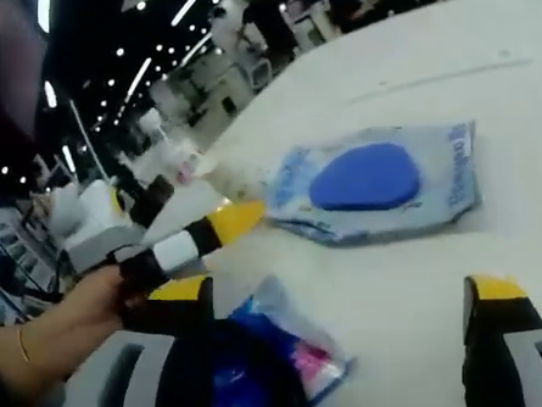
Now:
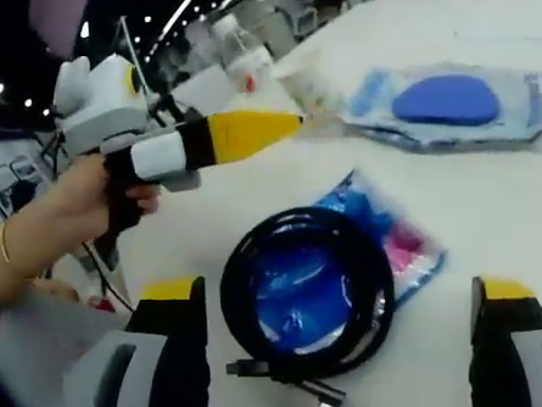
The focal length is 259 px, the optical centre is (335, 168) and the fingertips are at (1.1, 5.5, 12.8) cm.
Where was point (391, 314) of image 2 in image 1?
out of view
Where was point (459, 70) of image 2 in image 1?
[379, 136]
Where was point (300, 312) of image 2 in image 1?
[238, 405]
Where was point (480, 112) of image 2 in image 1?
[397, 192]
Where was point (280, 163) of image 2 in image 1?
[210, 264]
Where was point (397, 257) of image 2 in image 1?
[307, 362]
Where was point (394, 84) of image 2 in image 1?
[314, 161]
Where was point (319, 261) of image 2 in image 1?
[239, 367]
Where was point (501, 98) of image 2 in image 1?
[421, 168]
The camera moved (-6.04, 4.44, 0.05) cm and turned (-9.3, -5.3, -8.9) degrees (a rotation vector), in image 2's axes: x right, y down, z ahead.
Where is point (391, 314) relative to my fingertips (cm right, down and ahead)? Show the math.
Match in image 1: out of view, so can't triangulate
Depth ≈ 12.1 cm
Right of the camera ≈ 3.0 cm
Down from the camera ≈ 7.9 cm
Offset = (right, down, depth) - fingertips = (3.0, 7.9, 12.1) - (1.1, 5.5, 12.8) = (1.9, 2.4, -0.7) cm
Between the fingers? no
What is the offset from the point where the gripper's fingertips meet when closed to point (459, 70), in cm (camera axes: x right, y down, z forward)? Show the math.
Match in image 1: (379, 136)
Lens distortion: too large to triangulate
Depth ≈ 24.8 cm
Right of the camera ≈ 13.8 cm
Down from the camera ≈ -10.9 cm
Offset = (right, down, depth) - fingertips = (13.8, -10.9, 24.8) - (1.1, 5.5, 12.8) = (12.7, -16.4, 12.0) cm
Between the fingers? no
